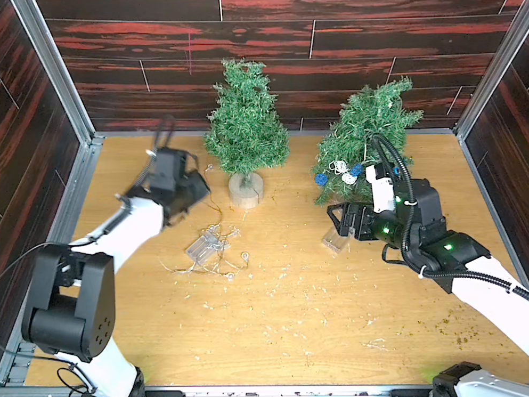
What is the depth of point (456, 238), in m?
0.613
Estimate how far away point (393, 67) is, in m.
1.060
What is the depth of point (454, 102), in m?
1.171
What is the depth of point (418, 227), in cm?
60.0
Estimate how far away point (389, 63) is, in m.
1.050
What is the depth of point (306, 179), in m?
1.109
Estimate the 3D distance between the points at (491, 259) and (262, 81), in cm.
49.6
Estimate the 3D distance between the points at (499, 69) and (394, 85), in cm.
47.2
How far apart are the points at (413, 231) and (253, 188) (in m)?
0.490
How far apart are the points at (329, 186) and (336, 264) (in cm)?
19.2
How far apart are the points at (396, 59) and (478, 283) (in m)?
0.696
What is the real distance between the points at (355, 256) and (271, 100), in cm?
44.1
